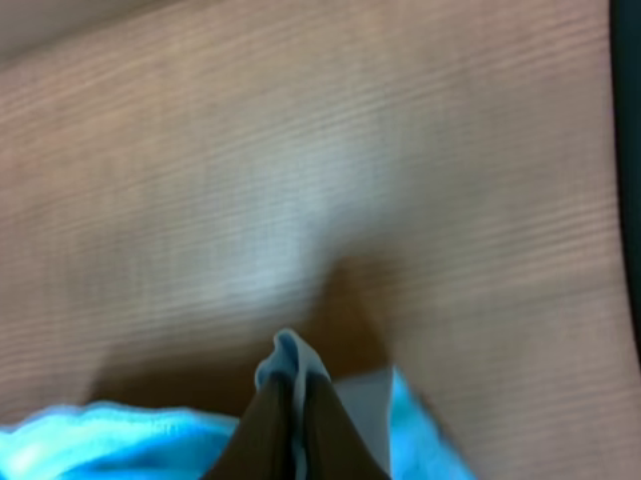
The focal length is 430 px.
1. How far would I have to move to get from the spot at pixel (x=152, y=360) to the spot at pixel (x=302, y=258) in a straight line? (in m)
0.082
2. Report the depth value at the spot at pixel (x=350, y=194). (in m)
0.190
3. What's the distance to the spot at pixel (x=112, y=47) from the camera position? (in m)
0.197
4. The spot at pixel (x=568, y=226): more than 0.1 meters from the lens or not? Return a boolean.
true
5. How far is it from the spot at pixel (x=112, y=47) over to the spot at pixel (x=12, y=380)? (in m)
0.165
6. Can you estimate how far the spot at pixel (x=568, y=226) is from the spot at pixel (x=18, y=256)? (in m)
0.247
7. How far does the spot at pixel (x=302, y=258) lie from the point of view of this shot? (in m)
0.190
